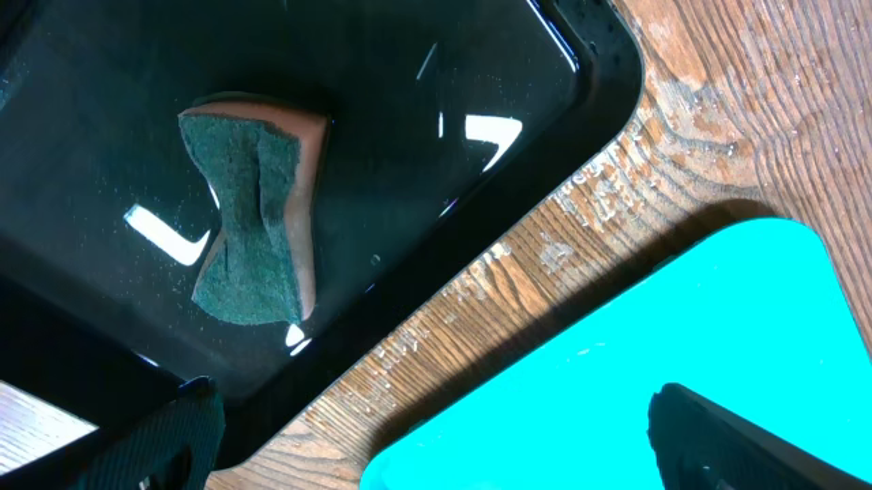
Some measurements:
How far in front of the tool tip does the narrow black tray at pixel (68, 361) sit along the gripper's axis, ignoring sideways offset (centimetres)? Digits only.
8.9
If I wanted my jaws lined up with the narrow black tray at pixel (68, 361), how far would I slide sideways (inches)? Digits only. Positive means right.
-6.8
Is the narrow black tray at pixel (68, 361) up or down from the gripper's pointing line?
down
